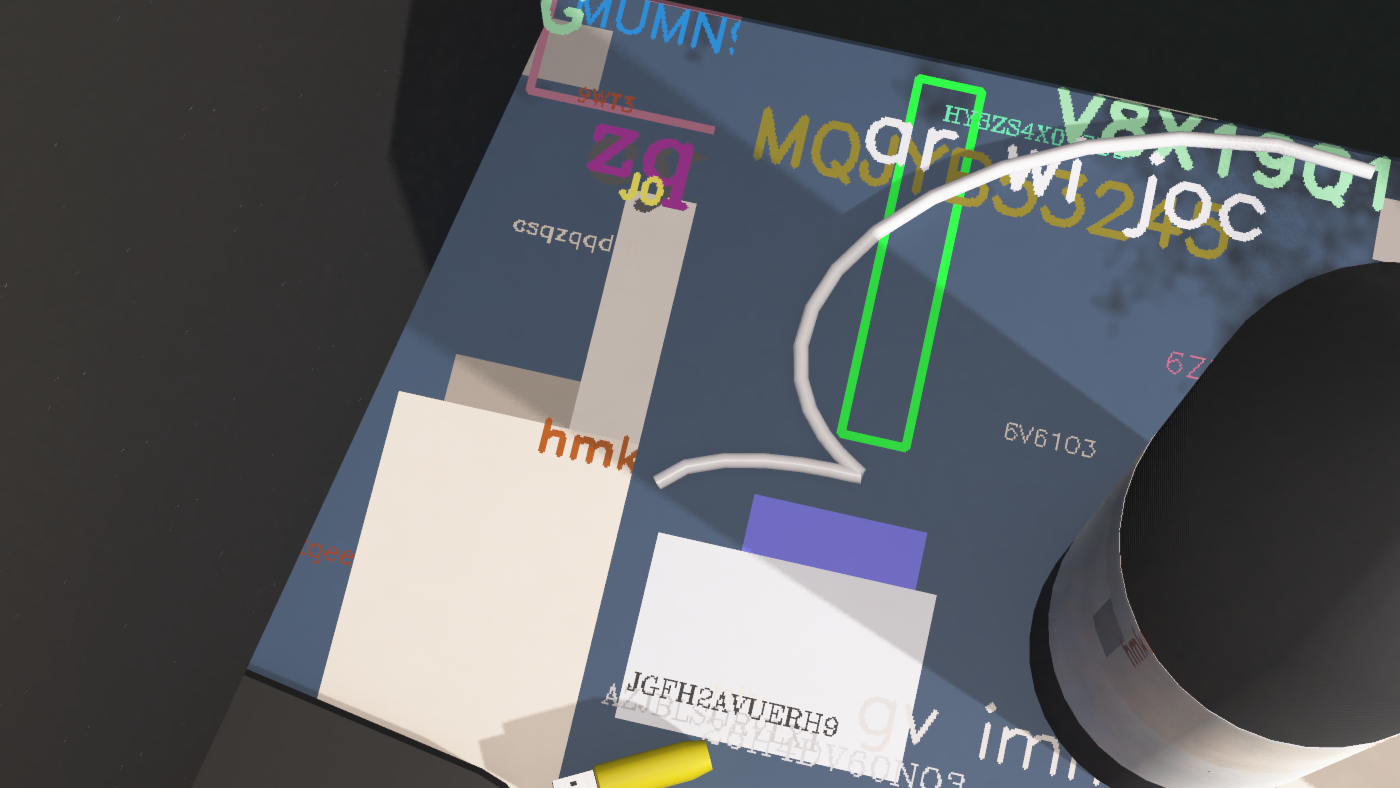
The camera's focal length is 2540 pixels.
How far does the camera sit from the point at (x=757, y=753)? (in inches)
~28.1 in
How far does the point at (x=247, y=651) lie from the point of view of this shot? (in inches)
~24.7 in
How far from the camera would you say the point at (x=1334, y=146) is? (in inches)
~29.9 in
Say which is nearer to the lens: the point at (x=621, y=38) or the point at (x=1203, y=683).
the point at (x=1203, y=683)
